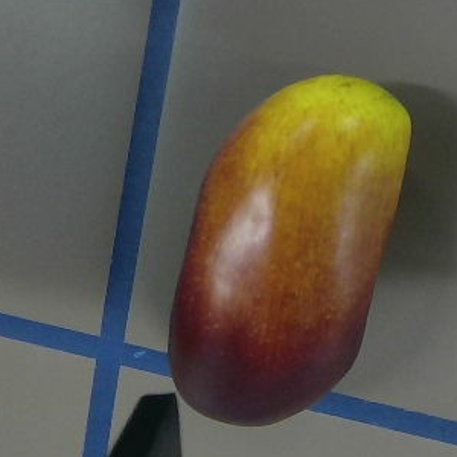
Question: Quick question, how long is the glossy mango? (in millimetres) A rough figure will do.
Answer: about 112mm

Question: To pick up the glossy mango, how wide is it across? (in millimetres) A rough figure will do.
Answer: about 58mm

